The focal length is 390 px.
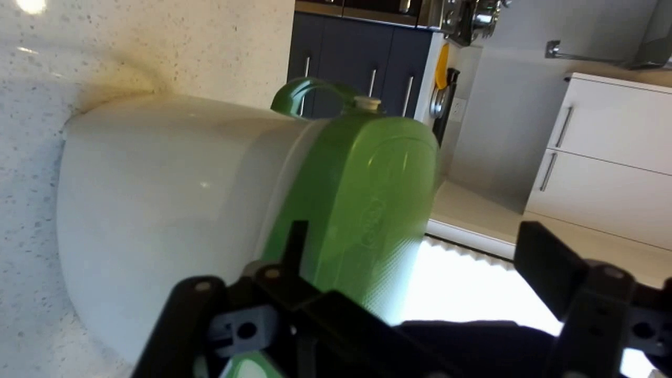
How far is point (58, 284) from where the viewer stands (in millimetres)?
290

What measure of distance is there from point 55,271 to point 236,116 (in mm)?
189

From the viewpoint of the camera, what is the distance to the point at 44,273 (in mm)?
278

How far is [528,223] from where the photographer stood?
151mm

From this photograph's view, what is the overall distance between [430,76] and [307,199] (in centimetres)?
141.5

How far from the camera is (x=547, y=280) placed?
13.5cm

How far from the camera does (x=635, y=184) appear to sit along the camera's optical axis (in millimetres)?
1537

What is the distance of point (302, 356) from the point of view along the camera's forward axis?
0.097 m

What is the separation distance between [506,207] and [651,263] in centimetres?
54.8

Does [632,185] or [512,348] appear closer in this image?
[512,348]

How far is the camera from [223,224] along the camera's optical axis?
0.199 m

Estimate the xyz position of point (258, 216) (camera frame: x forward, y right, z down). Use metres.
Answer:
(0.188, -0.039, 0.012)

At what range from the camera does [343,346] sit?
0.264 feet

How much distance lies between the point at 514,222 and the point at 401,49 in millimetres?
841

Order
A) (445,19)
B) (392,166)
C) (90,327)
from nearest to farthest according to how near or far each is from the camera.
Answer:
(392,166) → (90,327) → (445,19)

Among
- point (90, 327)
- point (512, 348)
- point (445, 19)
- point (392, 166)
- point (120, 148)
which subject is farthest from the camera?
point (445, 19)

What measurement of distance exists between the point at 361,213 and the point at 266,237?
4.6cm

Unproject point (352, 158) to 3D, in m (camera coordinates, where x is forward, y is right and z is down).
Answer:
(0.173, 0.006, -0.014)

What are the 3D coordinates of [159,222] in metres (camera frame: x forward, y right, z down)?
(0.222, -0.103, 0.018)

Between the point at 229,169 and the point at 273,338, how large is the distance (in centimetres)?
10.9

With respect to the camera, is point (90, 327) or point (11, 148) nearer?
point (11, 148)

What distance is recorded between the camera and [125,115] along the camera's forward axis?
252mm

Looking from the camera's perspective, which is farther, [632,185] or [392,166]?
[632,185]
